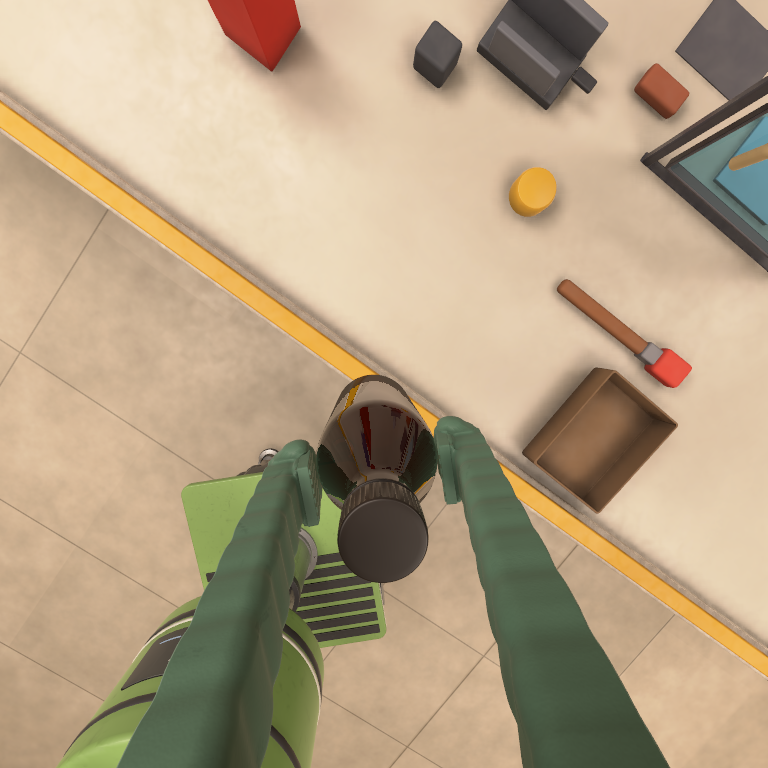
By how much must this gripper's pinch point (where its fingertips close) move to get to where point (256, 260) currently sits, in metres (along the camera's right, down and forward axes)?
(-0.207, -0.252, 0.394)

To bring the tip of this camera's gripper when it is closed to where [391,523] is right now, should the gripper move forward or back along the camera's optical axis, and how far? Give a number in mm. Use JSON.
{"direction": "back", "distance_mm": 91}

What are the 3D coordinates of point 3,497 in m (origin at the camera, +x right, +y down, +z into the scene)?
(-1.619, 0.483, 1.603)

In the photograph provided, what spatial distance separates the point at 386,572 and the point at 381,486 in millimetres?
31

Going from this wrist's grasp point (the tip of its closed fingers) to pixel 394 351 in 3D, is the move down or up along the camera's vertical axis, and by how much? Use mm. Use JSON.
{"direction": "up", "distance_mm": 104}

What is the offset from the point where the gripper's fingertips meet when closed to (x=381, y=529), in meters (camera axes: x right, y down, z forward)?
(0.003, 0.005, -0.091)

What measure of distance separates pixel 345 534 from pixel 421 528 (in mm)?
28

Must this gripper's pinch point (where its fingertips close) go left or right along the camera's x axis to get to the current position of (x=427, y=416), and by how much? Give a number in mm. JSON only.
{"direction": "right", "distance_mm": 74}

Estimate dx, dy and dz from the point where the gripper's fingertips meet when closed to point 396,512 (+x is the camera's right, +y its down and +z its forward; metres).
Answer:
(0.008, -0.001, -0.092)

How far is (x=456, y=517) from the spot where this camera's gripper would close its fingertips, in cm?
156.7

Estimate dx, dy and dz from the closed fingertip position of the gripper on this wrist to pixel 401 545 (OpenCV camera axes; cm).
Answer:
(1.0, 1.2, -9.0)

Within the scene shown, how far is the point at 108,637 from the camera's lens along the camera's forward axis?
170.3 cm

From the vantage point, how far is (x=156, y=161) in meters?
0.599

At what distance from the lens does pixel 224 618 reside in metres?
0.095

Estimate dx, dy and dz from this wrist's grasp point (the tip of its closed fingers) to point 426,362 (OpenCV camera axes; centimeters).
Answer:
(7.7, -8.5, 42.4)

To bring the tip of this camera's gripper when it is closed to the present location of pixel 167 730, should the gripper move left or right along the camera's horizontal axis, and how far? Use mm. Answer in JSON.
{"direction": "left", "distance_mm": 35}

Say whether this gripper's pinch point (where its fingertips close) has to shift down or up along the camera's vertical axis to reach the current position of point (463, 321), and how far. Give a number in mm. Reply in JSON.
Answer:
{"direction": "up", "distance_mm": 155}

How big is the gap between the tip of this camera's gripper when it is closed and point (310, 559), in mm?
1004

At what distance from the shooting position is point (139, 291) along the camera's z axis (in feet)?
4.924

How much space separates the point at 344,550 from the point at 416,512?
0.098 ft
